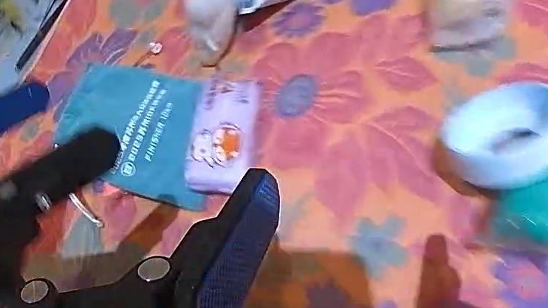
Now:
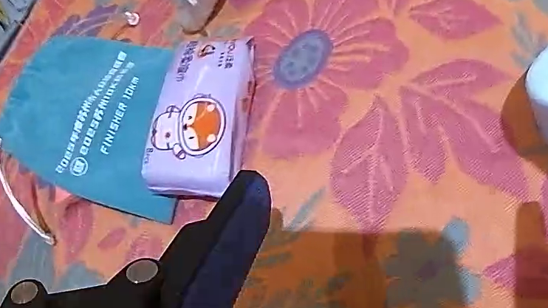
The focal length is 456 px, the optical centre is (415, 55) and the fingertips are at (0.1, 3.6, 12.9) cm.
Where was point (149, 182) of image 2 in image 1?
[189, 183]
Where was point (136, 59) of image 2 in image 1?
[167, 87]
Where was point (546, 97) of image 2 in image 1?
[453, 143]
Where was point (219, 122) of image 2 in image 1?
[239, 142]
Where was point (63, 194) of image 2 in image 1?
[111, 189]
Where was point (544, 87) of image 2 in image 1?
[455, 135]
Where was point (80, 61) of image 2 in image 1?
[121, 87]
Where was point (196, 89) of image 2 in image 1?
[222, 117]
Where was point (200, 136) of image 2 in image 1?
[226, 152]
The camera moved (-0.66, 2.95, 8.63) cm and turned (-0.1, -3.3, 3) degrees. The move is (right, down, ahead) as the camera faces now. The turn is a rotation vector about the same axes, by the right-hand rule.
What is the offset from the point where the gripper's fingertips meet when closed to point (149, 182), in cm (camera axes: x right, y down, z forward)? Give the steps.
Same point in image 1: (189, 183)
Lens distortion: large, but it mostly cancels out here
With the camera's turn undone = (189, 183) rotated by (0.1, 3.3, -3) degrees = (228, 190)
Shift in x = 228 - 149 = 79 px
Pixels from centre = 228 - 415 = -187 px
Depth = (focal length * move right - pixels from centre * move ahead) / shift = (456 * (-0.66) - (-187) * 8.63) / 79 = (-300.96 - (-1613.81)) / 79 = 1312.85 / 79 = 16.6 cm
Right of the camera ~ -11.4 cm
Down from the camera ~ 5.4 cm
Offset = (right, down, depth) - fingertips = (-11.4, 5.4, 16.6) - (0.1, 3.6, 12.9) = (-11.5, 1.8, 3.7) cm
Between the fingers? no
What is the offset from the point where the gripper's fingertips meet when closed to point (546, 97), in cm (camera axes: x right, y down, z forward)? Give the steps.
Same point in image 1: (453, 143)
Lens distortion: small
With the camera's turn undone = (453, 143) rotated by (0.1, 3.3, -3) degrees = (484, 140)
Shift in x = 484 - 546 = -62 px
Pixels from centre = 484 - 415 = 69 px
Depth = (focal length * move right - pixels from centre * move ahead) / shift = (456 * (-0.66) - 69 * 8.63) / (-62) = (-300.96 - 595.47) / (-62) = -896.43 / (-62) = 14.5 cm
Right of the camera = (x - centre x) * depth / focal length = (546 - 415) * 14.5 / 456 = 4.2 cm
Down from the camera = (y - centre y) * depth / focal length = (97 - 55) * 14.5 / 456 = 1.3 cm
Offset = (right, down, depth) - fingertips = (4.2, 1.3, 14.5) - (0.1, 3.6, 12.9) = (4.1, -2.3, 1.6) cm
Between the fingers? no
